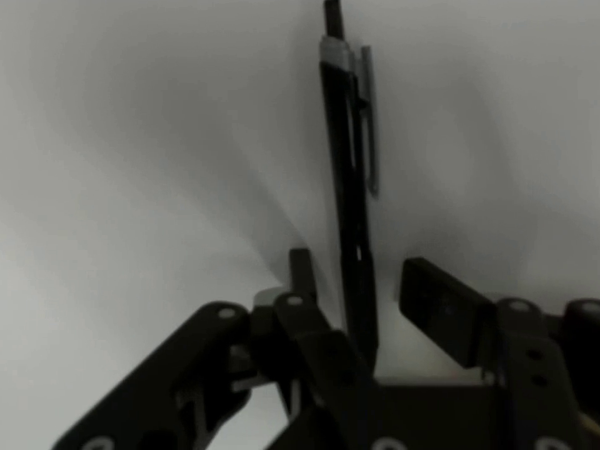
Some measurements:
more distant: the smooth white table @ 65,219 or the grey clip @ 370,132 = The smooth white table.
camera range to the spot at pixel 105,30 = 14.6 cm.
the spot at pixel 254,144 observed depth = 15.7 cm.
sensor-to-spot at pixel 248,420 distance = 21.4 cm.
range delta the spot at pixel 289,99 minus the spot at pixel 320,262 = -2.5 cm.
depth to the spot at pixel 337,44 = 13.5 cm.
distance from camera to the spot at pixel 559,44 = 13.6 cm.
